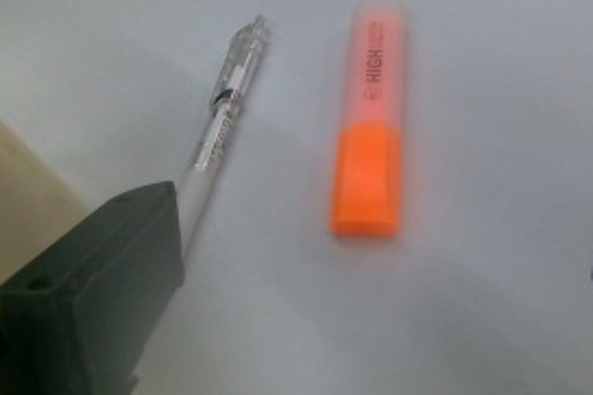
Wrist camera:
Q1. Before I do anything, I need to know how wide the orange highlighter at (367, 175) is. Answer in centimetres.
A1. My estimate is 2.2cm.

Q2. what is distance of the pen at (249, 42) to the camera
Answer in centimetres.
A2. It's about 22.3cm away.

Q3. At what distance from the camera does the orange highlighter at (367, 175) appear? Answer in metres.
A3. 0.168m or so.

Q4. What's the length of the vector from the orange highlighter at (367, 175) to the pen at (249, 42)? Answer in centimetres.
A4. Around 9.8cm.

